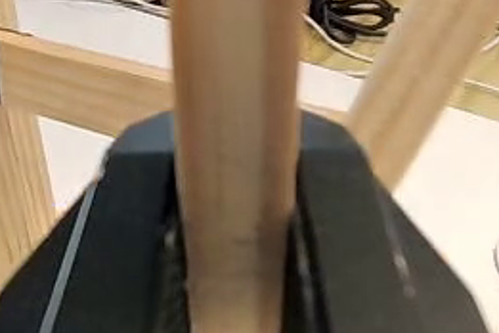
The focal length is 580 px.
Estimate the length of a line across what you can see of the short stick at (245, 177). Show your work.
True size ~ 1.4 cm
Endpoints: (176, 177), (293, 177)
Size in the image = 293 - 176 = 117 px
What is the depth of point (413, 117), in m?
0.128
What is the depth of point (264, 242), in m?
0.072
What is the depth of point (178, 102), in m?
0.064
